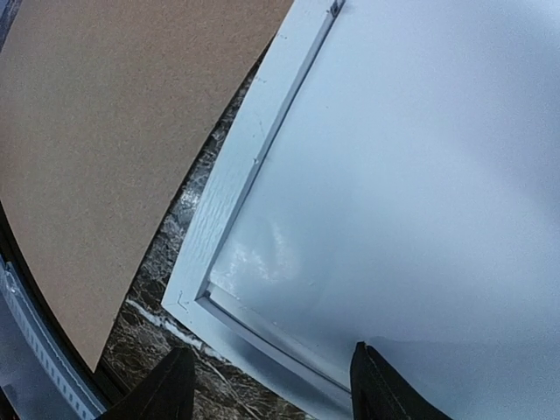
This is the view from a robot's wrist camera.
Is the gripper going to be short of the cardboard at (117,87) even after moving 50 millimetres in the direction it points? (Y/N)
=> Y
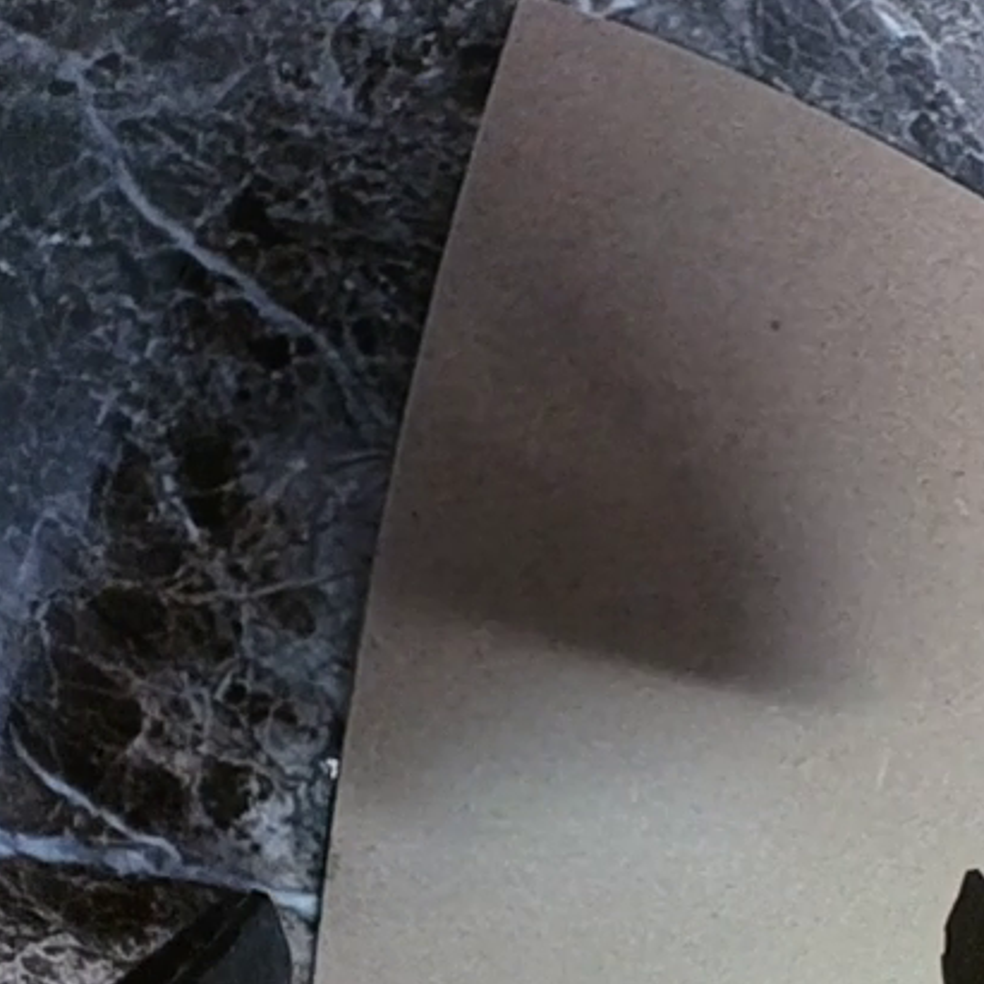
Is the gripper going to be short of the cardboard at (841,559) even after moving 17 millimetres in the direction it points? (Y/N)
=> Y
